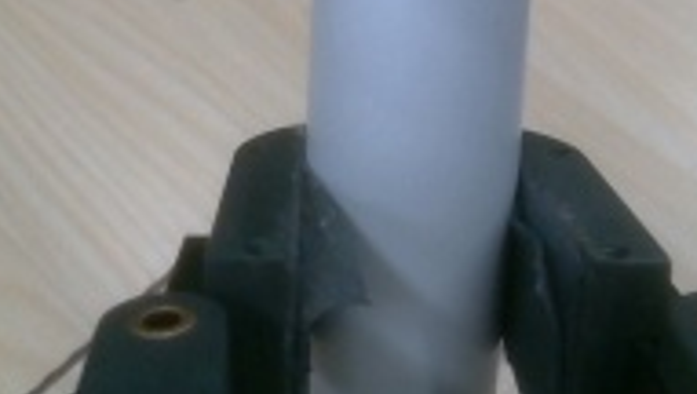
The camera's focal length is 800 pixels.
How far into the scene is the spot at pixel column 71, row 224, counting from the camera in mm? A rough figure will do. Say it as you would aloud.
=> two hundred ninety-five millimetres
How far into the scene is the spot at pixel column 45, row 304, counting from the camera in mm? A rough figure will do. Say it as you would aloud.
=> two hundred seventy-seven millimetres
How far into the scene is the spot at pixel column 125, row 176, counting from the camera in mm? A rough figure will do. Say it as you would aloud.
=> three hundred six millimetres
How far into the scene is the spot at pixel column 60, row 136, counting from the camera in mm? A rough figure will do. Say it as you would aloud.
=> three hundred eighteen millimetres
